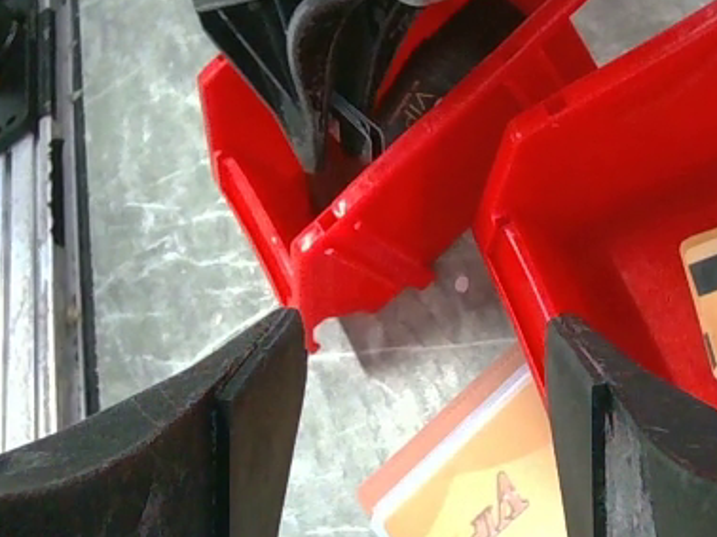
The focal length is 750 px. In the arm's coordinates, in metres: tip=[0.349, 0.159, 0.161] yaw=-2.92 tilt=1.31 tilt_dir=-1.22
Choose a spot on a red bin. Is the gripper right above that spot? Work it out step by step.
Red bin: at (642, 156)
Spot straight below the gripper: (632, 424)
Error right in the picture: about 0.021 m
Error up in the picture: about 0.089 m
Picture right, in the arm's axes = (cos(yaw), sin(yaw)) = (cos(-2.92), sin(-2.92)) = (-0.976, -0.220)
Picture up, in the arm's axes = (-sin(yaw), cos(yaw)) = (0.220, -0.976)
Move = error right * picture right + error up * picture up = 0.021 * (-0.976, -0.220) + 0.089 * (0.220, -0.976) = (-0.001, -0.091) m
Target = tip + move = (0.349, 0.159) + (-0.001, -0.091) = (0.348, 0.068) m
Distance to move = sqrt((-0.001)^2 + (-0.091)^2) = 0.091 m
Lined up (within 0.02 m)? 0.091 >= 0.02, so no
